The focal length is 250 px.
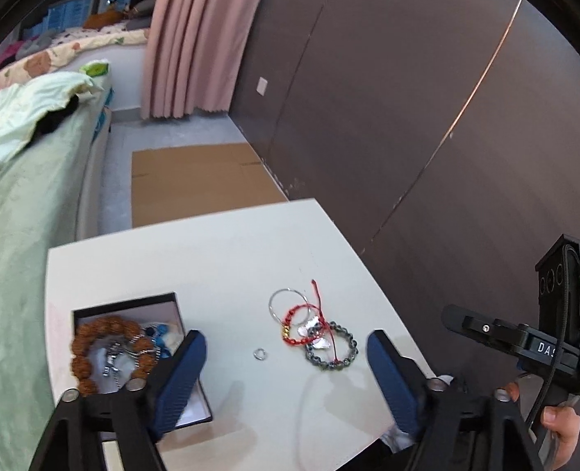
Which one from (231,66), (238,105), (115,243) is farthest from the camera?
(238,105)

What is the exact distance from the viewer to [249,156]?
4.424 ft

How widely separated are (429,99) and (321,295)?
598 millimetres

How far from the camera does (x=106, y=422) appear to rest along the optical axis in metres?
0.05

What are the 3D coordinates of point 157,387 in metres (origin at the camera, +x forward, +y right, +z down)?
(0.062, -0.043, 0.048)

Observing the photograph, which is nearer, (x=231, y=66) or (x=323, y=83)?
(x=323, y=83)

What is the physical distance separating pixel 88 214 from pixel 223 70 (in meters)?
1.28

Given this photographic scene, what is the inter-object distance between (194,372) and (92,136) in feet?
2.96

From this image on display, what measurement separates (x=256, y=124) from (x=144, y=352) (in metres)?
1.37

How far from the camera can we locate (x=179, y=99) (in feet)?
4.25

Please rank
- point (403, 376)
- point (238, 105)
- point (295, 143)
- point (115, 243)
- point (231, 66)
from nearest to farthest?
point (403, 376)
point (115, 243)
point (295, 143)
point (231, 66)
point (238, 105)

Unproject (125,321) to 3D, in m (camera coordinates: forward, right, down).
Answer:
(0.188, -0.153, 0.076)

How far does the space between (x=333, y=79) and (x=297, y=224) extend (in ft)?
2.34

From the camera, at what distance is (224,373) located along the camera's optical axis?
0.717 feet

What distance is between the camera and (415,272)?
65.7cm

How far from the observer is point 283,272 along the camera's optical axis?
32.7 cm

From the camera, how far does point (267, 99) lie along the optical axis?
3.941 feet

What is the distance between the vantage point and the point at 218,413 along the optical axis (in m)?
0.19

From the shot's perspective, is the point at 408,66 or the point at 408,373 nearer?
the point at 408,373

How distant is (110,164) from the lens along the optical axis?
3.306 ft

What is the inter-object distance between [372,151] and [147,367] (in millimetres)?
778

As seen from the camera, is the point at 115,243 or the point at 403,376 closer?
the point at 403,376

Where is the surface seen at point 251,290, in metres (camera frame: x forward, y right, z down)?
(0.296, -0.047, 0.065)
